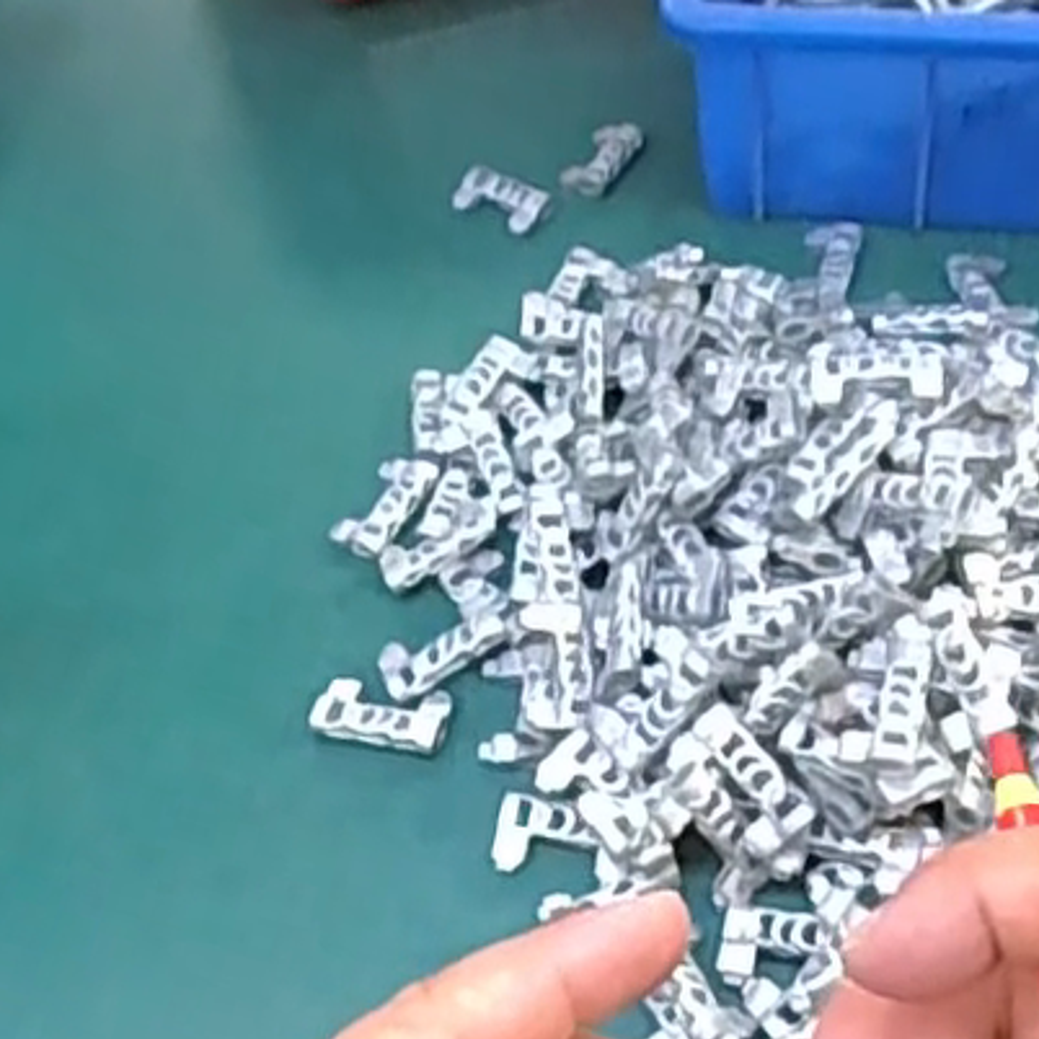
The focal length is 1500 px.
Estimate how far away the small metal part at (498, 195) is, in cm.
46.3
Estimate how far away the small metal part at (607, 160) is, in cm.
47.2
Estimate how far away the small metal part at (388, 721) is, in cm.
34.3
